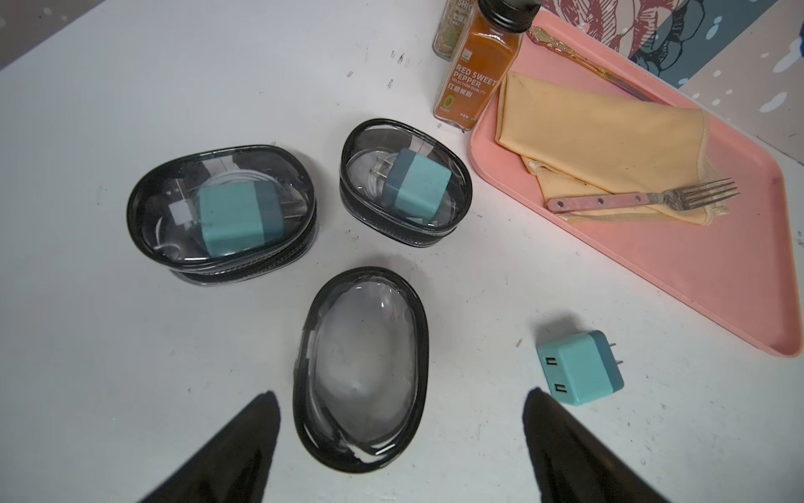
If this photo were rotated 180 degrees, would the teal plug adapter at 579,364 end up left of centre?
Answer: Yes.
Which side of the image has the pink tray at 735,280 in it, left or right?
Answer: Right.
